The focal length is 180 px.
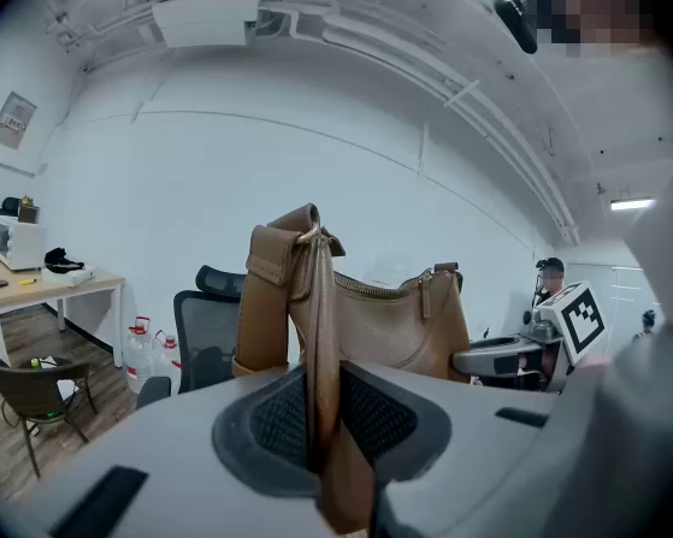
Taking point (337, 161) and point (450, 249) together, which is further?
point (450, 249)

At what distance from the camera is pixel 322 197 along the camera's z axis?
120.4 cm

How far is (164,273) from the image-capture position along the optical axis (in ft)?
3.031

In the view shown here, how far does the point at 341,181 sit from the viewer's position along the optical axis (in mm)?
1234

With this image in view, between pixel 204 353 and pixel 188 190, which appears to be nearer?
pixel 204 353

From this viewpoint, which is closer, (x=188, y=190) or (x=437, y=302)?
(x=437, y=302)

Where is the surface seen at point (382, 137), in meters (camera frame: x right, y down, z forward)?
(0.393, -1.089, 1.314)

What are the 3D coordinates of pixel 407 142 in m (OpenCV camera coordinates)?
(0.640, -1.114, 1.382)

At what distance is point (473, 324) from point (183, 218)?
109.90 inches

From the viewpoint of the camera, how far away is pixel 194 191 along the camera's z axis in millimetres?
967

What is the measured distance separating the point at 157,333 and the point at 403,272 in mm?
1594

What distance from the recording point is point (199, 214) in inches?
38.88

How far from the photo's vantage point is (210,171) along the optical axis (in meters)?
0.989

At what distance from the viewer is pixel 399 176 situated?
1.360 m

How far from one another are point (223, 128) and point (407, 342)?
163.3 centimetres

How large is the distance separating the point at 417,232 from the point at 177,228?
5.826ft

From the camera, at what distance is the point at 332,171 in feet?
3.990

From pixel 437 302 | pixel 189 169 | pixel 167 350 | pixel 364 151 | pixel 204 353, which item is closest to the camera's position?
pixel 437 302

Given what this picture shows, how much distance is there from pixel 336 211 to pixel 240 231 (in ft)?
2.175

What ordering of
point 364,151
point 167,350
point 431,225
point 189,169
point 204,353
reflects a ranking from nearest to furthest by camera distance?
1. point 204,353
2. point 167,350
3. point 189,169
4. point 364,151
5. point 431,225

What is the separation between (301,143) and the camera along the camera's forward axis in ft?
3.762

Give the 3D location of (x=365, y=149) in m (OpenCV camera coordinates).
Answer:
(0.236, -0.930, 1.276)

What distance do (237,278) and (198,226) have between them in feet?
1.701
